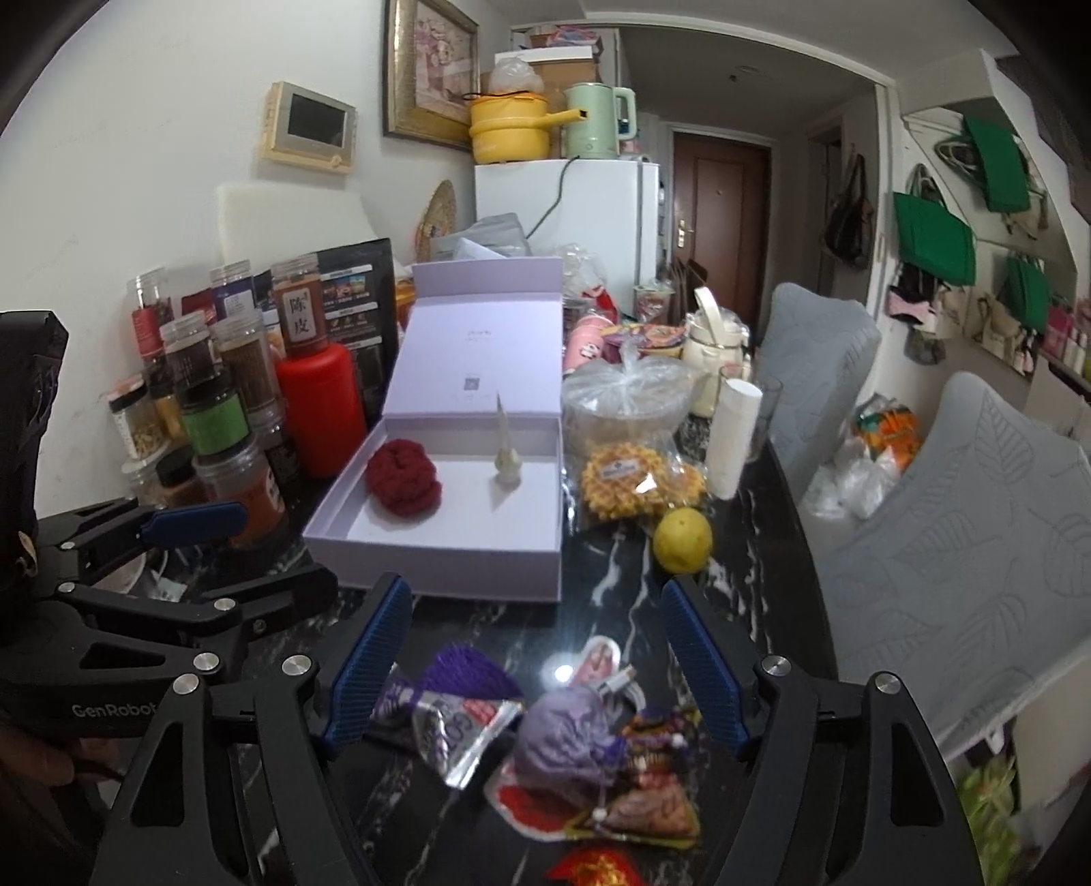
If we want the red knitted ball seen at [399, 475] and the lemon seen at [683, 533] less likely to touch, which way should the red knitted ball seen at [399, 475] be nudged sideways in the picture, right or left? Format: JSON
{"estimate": "left"}
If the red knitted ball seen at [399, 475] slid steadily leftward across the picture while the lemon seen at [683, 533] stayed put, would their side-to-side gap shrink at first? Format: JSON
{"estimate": "no"}
